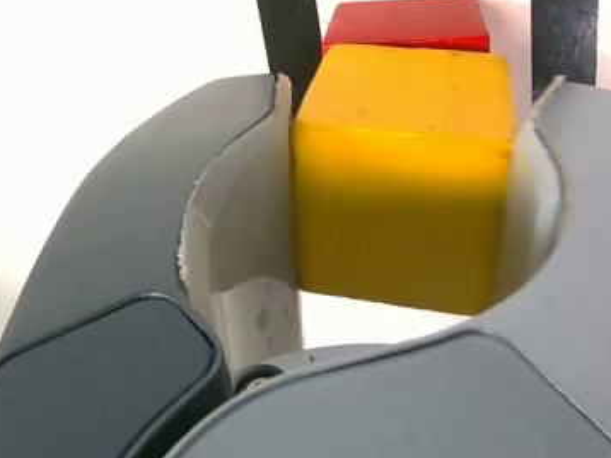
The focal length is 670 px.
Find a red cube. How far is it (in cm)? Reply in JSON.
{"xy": [449, 24], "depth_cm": 16.7}
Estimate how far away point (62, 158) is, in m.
0.240
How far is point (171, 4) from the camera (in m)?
0.206
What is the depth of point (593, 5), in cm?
18.5
